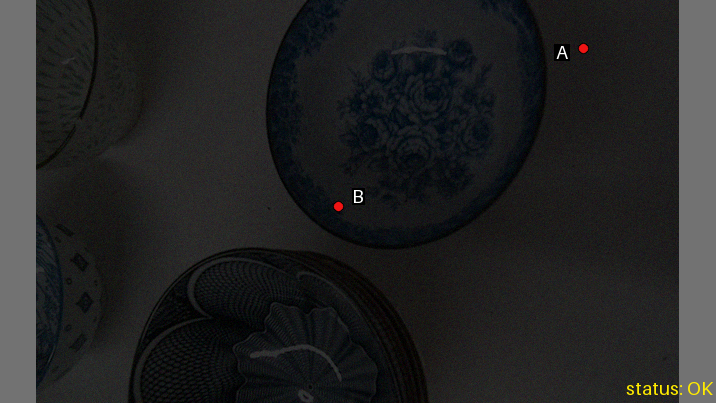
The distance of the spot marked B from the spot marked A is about 13.0 cm.
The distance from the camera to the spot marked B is 20.1 cm.
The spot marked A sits 21.3 cm from the camera.
